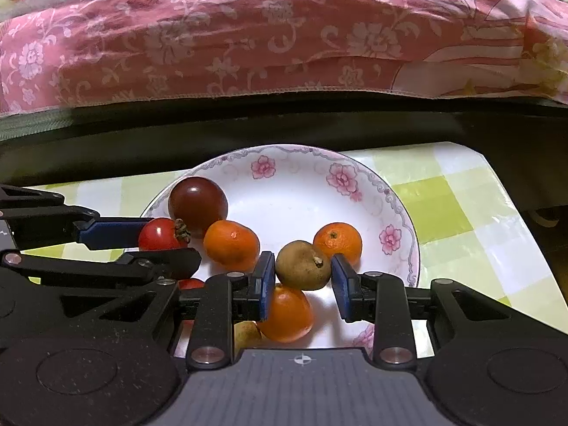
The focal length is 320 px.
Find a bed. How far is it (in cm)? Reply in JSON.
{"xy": [303, 29], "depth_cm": 22.9}
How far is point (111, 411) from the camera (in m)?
0.034
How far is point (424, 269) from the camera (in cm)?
19.9
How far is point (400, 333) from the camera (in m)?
0.065
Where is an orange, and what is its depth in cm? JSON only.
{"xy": [286, 313], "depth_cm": 15.1}
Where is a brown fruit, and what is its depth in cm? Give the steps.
Position in the image: (305, 264)
Edges: (297, 289), (309, 243)
Apparent size = sqrt((309 - 297)**2 + (289 - 243)**2) = 48 px
True size ~ 2.2 cm
Depth = focal length * true size / apparent size = 320 * 2.2 / 48 = 14.7 cm
